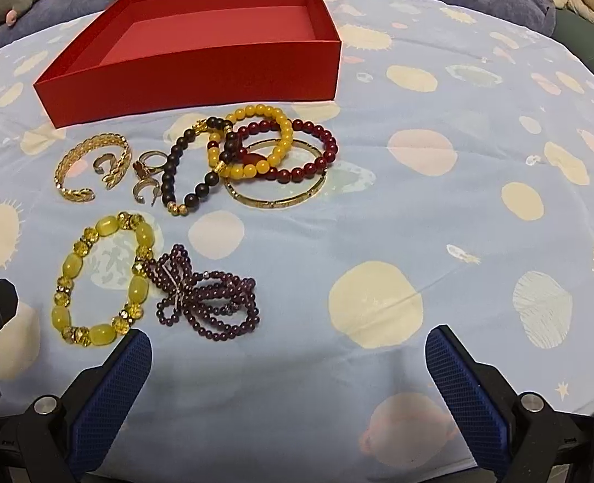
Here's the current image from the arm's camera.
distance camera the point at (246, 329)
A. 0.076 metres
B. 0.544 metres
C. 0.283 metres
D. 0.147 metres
D.
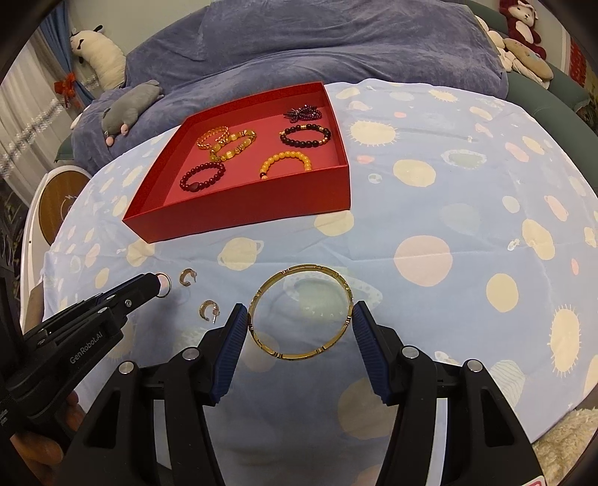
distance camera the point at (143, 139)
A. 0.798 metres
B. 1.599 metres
A.
